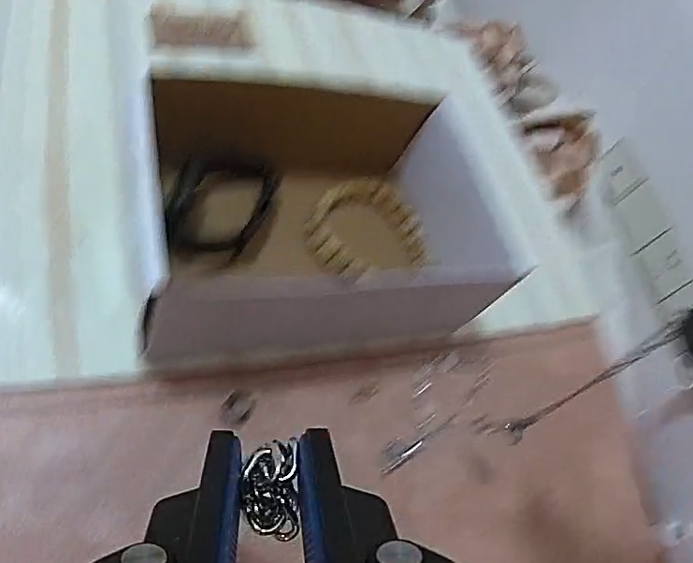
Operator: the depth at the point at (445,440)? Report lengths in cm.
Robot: 29.5
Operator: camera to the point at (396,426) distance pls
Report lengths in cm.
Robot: 28.7
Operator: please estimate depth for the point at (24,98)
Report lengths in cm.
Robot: 29.2
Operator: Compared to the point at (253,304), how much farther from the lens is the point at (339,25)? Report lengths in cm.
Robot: 22.5
